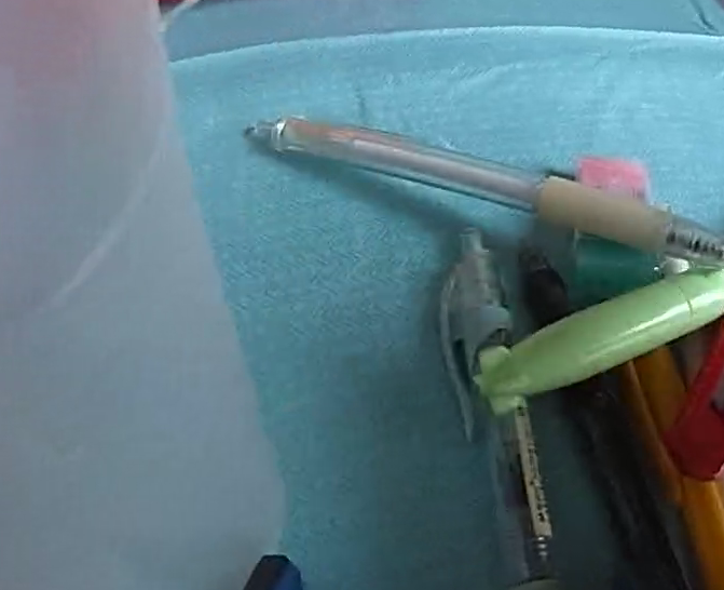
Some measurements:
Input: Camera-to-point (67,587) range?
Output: about 80 millimeters
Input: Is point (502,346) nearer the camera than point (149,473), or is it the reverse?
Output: point (149,473)
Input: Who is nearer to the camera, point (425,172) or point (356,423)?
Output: point (356,423)
